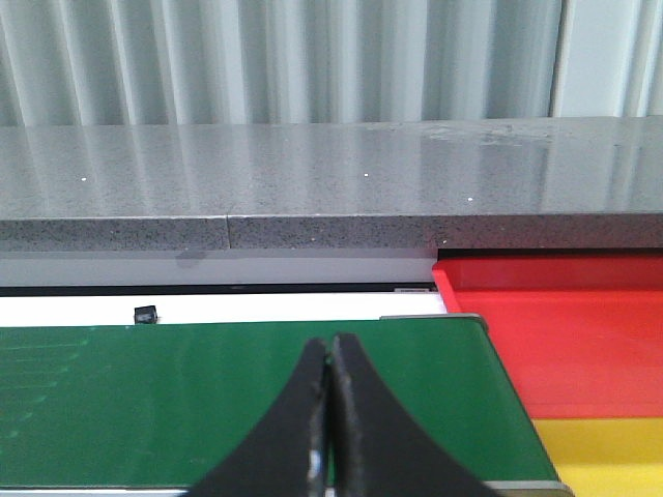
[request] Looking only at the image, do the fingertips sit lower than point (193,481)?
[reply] No.
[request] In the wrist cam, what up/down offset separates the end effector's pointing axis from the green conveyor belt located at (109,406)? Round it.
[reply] 13 cm down in the wrist view.
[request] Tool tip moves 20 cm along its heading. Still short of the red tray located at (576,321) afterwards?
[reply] Yes
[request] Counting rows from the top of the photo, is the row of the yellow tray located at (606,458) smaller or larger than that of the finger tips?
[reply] The row number is larger for the yellow tray located at (606,458).
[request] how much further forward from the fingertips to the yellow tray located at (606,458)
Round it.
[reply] Around 16 cm forward.
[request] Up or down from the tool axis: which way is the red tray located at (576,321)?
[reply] It's down in the gripper's frame.
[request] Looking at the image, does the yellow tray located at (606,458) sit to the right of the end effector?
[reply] Yes
